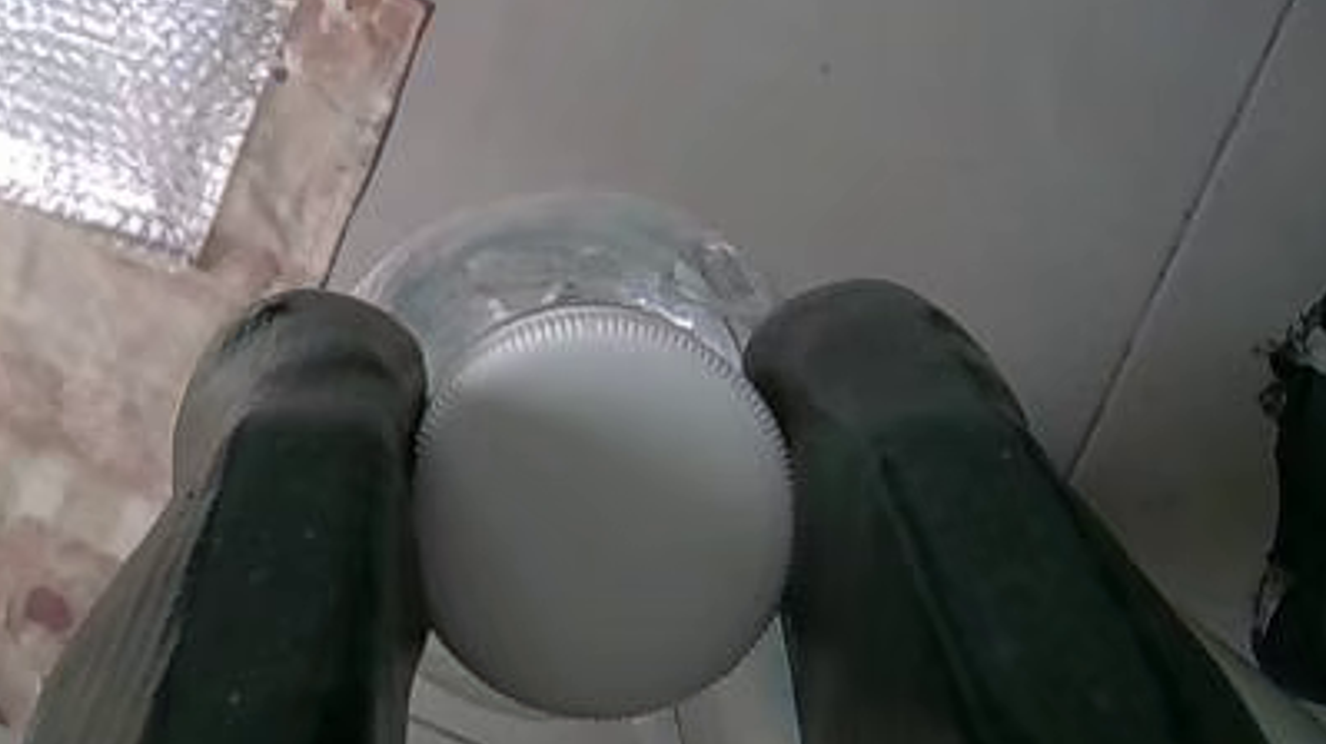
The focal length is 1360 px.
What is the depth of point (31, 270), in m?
0.641
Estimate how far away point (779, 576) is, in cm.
8.7
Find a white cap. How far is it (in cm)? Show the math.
Pixel: (603, 473)
Opposite edges: (603, 307), (603, 715)
Span in the image = 715 − 307 = 408 px
Physical span ≈ 2.7 cm
Distance = focal length × physical span / span in the image = 1360 × 2.7 / 408 = 9.0 cm
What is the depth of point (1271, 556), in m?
0.620
